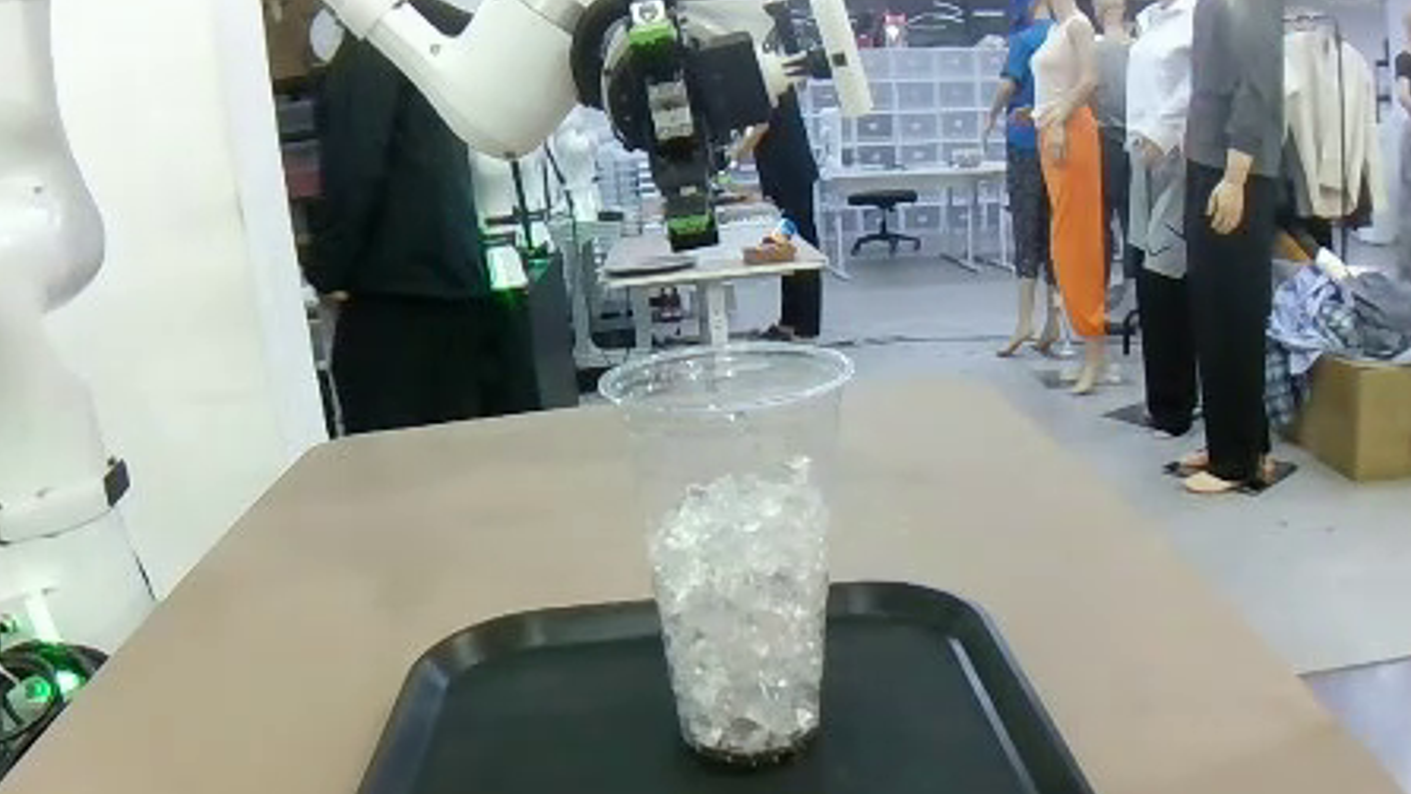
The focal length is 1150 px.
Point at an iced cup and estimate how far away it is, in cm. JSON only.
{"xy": [729, 425], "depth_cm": 38.0}
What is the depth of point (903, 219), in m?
5.576
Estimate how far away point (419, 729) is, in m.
0.472
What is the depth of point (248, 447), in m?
1.922
